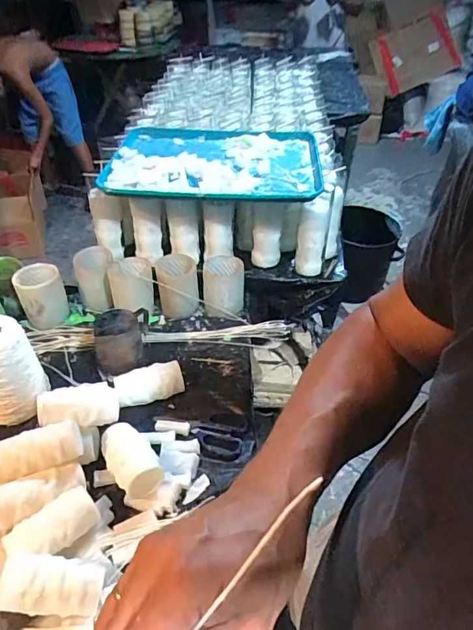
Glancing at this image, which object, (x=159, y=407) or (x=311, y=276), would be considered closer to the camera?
(x=159, y=407)

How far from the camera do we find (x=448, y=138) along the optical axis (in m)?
2.20

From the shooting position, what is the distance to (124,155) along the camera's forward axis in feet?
3.31

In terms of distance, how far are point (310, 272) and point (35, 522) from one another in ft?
2.37

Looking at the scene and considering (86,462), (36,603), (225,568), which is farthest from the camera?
(86,462)

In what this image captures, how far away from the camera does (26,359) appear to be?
2.549 ft

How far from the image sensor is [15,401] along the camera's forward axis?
0.80m

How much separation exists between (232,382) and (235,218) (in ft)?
1.22

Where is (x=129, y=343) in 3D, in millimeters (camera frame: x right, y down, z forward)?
(-196, 52, 858)

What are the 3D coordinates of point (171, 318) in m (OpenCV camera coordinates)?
(-0.145, 0.008, 1.034)

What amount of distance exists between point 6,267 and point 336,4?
222.9cm

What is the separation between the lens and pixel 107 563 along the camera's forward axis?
63.9 centimetres

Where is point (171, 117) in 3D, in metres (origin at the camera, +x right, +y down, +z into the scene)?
(-0.185, -0.564, 1.329)

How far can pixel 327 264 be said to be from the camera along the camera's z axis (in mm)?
1109

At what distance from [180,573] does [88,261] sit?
32.87 inches

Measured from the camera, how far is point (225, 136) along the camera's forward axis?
110.5 cm

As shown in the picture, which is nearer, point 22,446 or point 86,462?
point 22,446

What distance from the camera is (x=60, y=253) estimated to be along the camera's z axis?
2.62m

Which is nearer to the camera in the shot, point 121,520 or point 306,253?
point 121,520

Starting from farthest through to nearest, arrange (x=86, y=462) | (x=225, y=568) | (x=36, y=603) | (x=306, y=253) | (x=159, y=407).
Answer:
(x=306, y=253)
(x=159, y=407)
(x=86, y=462)
(x=36, y=603)
(x=225, y=568)

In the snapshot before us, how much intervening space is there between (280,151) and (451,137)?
1493 mm

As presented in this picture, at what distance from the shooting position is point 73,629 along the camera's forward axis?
1.892 feet

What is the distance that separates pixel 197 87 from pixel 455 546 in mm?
1546
